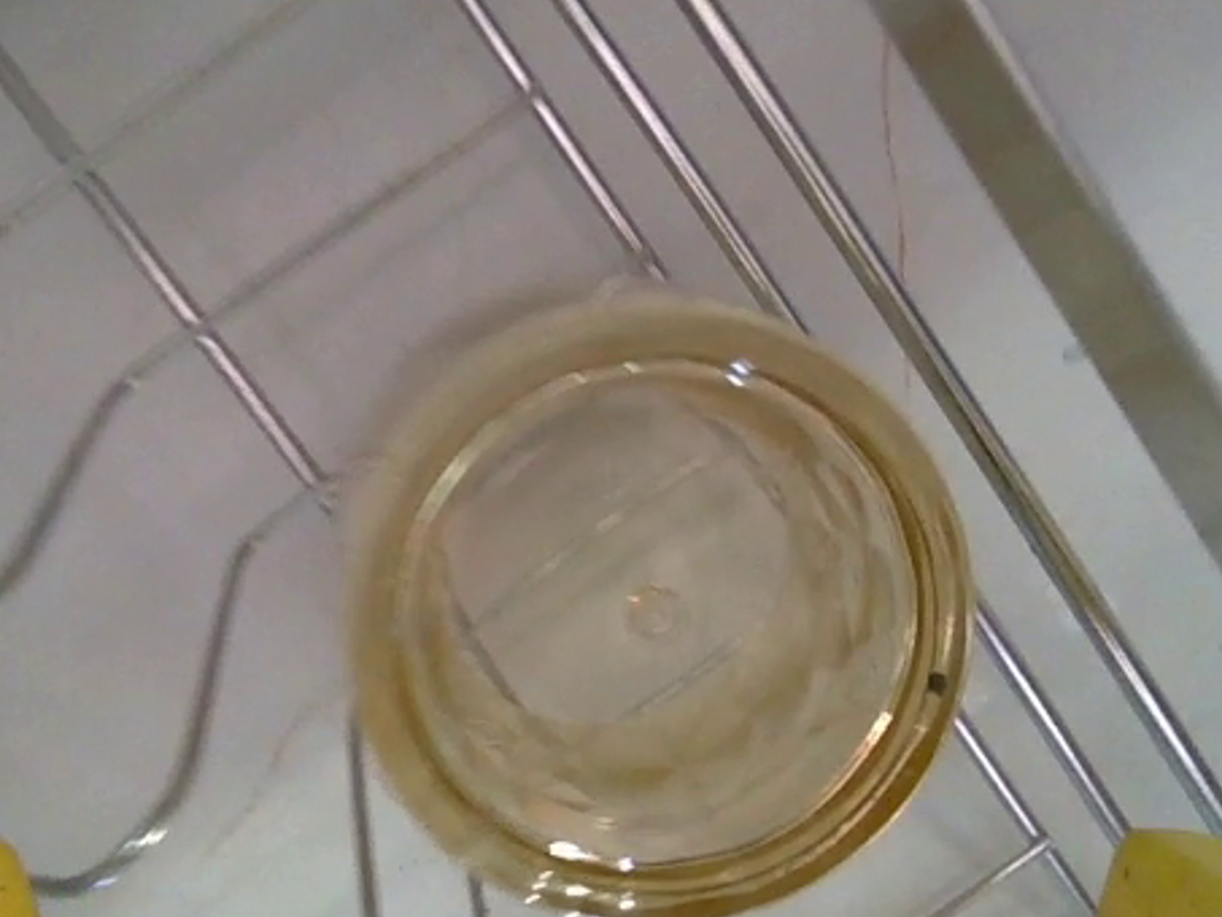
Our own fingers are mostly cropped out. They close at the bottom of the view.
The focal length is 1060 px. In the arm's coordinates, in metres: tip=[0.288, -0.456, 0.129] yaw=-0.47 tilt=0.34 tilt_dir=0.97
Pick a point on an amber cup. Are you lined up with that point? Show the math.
Amber cup: at (659, 610)
Where the gripper would land: (564, 892)
Error right in the image ≈ 0.022 m
Error up in the image ≈ 0.002 m
Image right, in the arm's axes = (cos(yaw), sin(yaw)) = (cos(-0.47), sin(-0.47)) = (0.892, -0.453)
Image up, in the arm's axes = (-sin(yaw), cos(yaw)) = (0.453, 0.892)
Move = error right * image right + error up * image up = 0.022 * (0.892, -0.453) + 0.002 * (0.453, 0.892) = (0.021, -0.008) m
Goal = tip + move = (0.288, -0.456) + (0.021, -0.008) = (0.309, -0.464) m
Distance to move = sqrt(0.021^2 + (-0.008)^2) = 0.022 m
Lined up (within 0.02 m)? 0.022 >= 0.02, so no
